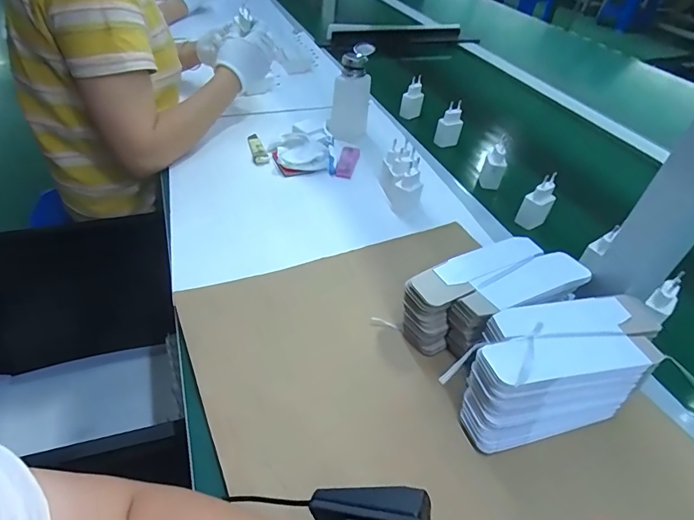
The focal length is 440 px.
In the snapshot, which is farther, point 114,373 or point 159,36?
point 114,373

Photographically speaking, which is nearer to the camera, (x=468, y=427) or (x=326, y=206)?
(x=468, y=427)

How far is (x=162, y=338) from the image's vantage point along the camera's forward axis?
89.4 centimetres

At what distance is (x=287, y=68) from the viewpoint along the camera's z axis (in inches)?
42.15

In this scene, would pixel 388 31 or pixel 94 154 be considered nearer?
pixel 94 154

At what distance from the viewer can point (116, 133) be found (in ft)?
2.08

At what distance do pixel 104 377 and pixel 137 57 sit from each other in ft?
2.16

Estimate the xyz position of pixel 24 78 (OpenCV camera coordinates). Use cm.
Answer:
(-46.5, -26.3, 58.8)

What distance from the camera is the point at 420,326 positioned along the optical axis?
439mm

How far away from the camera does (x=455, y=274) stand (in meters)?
0.44

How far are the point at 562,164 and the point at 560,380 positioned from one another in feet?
6.40

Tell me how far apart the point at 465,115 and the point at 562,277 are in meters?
1.42

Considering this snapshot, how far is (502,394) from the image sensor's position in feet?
1.17

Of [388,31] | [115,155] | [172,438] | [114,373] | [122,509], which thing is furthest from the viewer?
[388,31]

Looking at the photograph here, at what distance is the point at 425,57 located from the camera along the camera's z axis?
4.711ft

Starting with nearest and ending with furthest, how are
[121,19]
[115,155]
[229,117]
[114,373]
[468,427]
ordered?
[468,427], [121,19], [115,155], [229,117], [114,373]

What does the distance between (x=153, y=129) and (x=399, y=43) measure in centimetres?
95.8

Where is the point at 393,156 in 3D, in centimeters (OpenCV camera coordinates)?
(6.5, -15.1, 64.2)

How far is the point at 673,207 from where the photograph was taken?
0.40 meters

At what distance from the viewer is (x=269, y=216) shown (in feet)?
2.32

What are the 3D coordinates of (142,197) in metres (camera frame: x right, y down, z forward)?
(-0.374, -0.115, 0.765)

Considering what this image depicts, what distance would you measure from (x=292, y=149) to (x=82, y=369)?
634 mm

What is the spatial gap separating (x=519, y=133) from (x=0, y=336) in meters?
1.99
